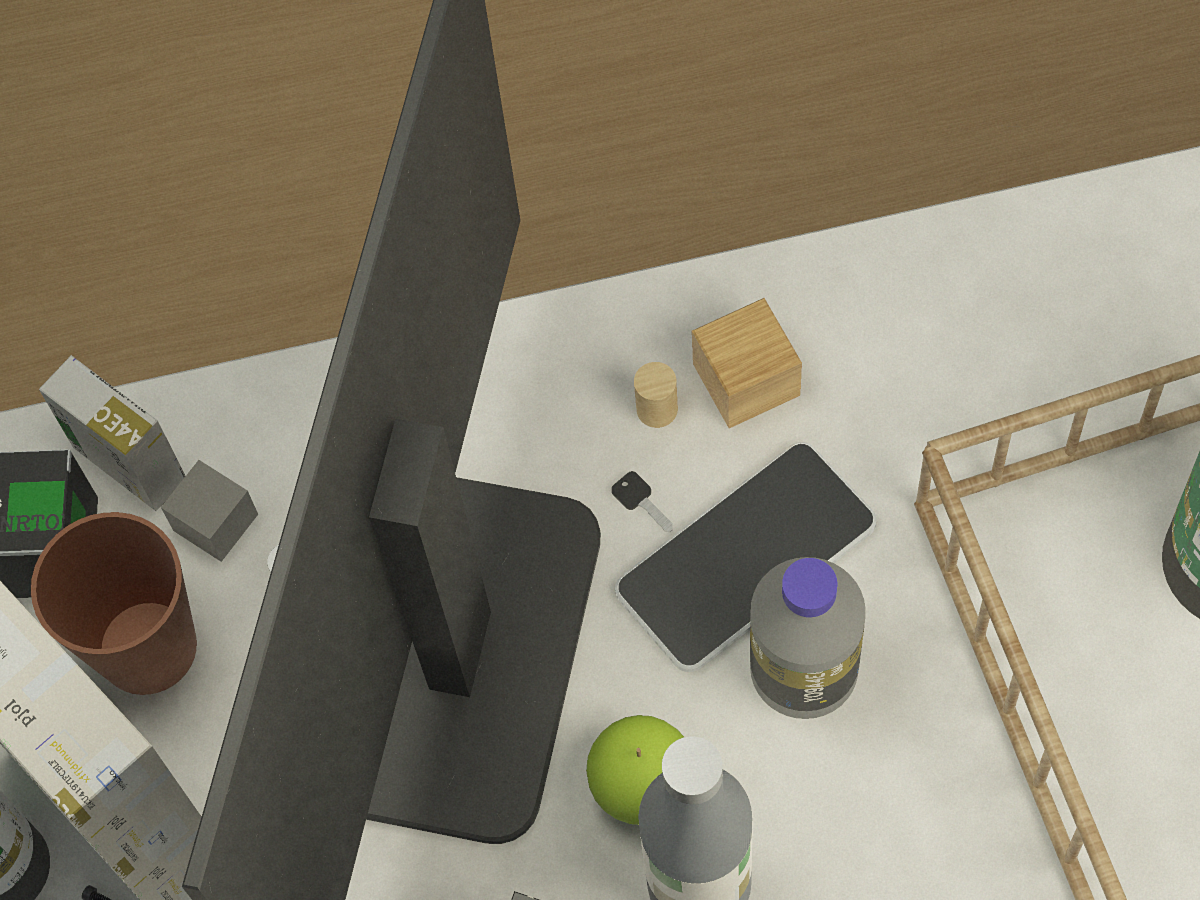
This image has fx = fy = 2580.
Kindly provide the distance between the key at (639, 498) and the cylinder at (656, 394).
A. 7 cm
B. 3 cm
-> A
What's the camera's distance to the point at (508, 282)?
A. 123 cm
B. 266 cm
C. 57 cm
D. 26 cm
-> B
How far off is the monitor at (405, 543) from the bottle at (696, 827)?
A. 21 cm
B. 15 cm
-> A
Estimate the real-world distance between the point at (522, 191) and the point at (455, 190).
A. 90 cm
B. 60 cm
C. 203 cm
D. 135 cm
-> D
